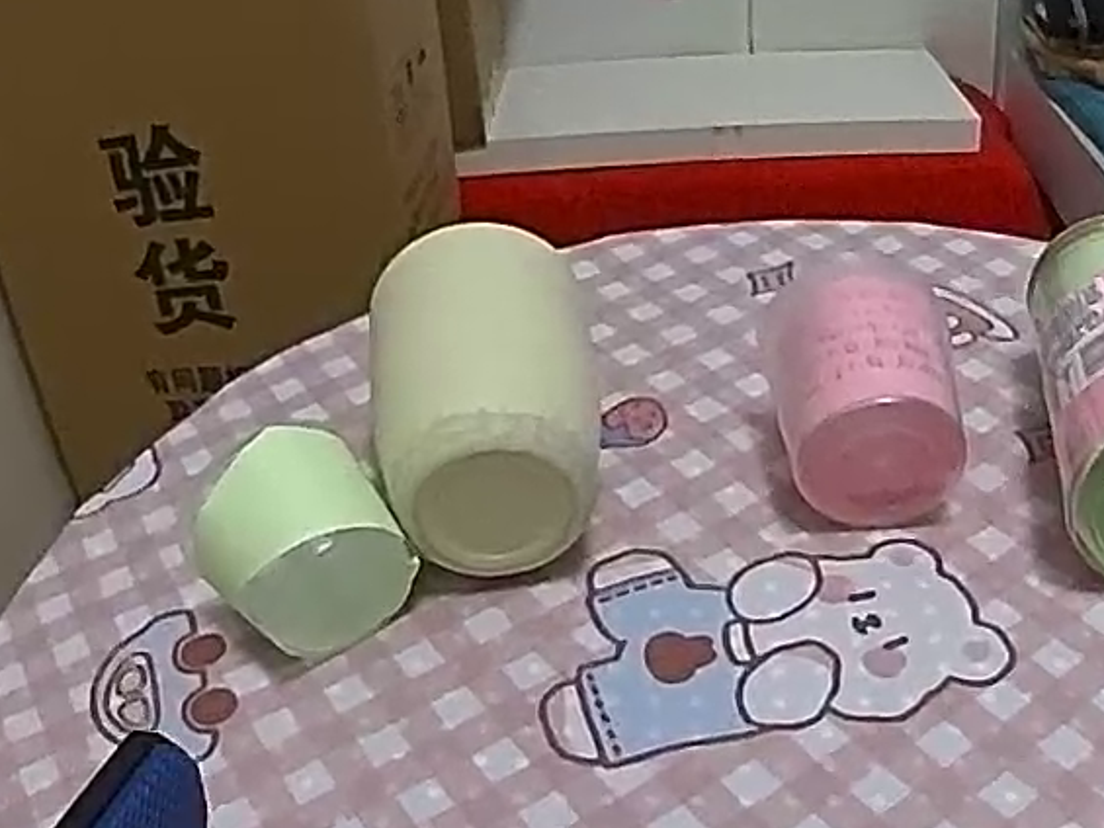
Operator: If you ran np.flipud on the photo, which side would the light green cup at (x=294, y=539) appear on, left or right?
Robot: left
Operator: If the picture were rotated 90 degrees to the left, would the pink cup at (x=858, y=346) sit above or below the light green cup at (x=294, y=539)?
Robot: above
